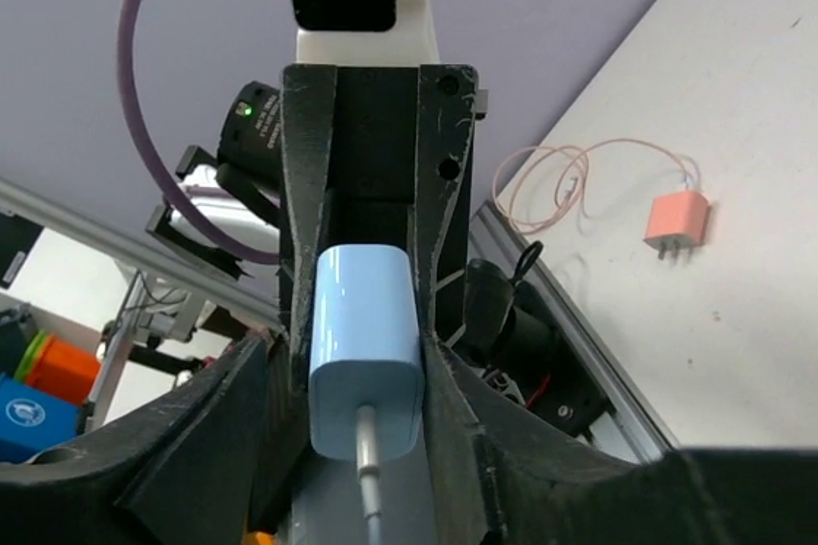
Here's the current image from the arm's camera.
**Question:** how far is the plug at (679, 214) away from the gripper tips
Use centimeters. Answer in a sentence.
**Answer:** The Euclidean distance from the gripper fingertips to the plug at (679, 214) is 44.1 centimeters.

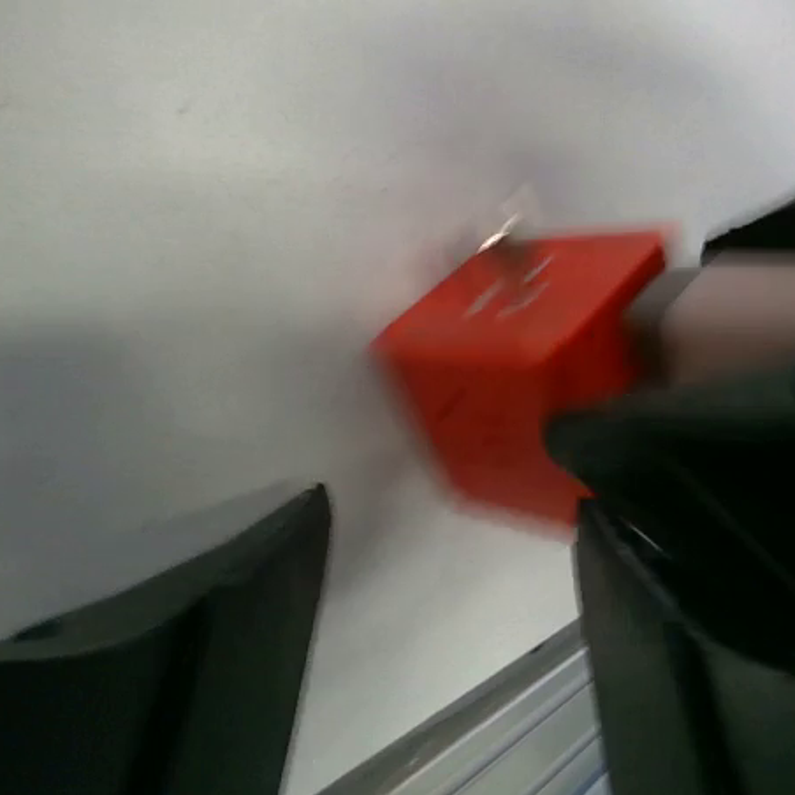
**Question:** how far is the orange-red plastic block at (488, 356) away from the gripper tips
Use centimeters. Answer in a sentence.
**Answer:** The Euclidean distance from the gripper fingertips to the orange-red plastic block at (488, 356) is 3.4 centimeters.

